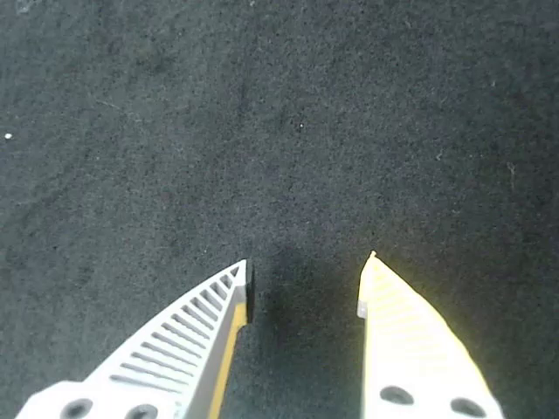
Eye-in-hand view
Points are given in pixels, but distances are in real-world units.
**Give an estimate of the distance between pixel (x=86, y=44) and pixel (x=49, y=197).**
0.059 meters

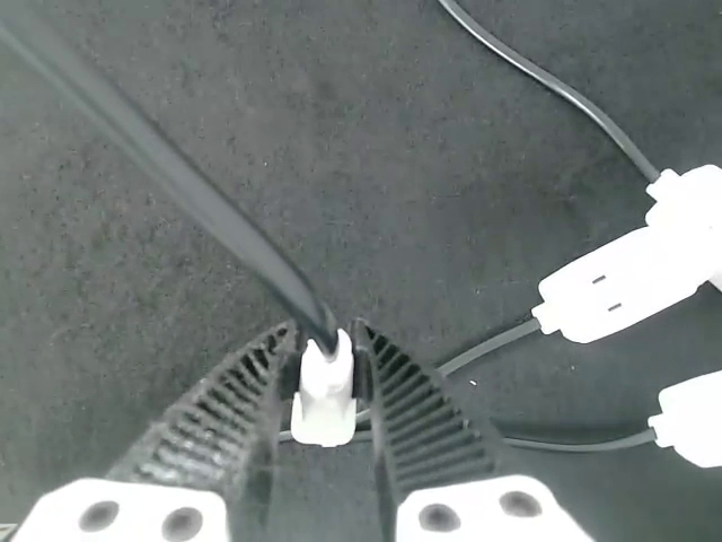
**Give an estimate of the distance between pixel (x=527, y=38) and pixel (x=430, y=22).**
0.041 meters

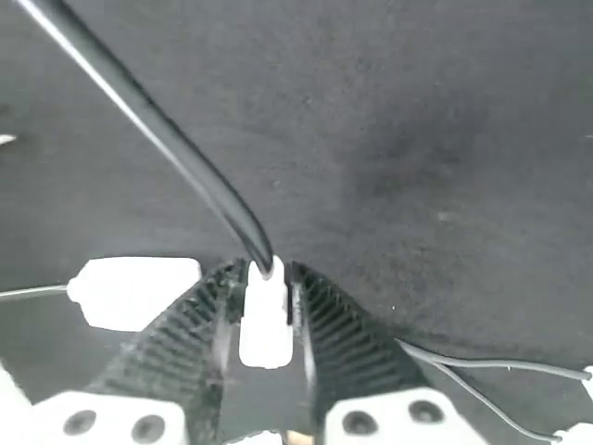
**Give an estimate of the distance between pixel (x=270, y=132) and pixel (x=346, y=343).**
0.085 meters

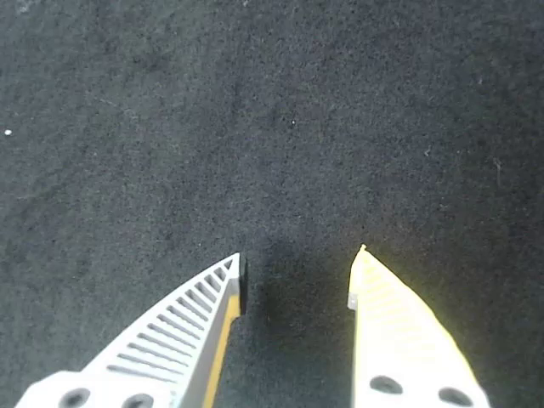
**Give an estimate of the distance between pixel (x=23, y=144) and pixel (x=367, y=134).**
0.128 meters

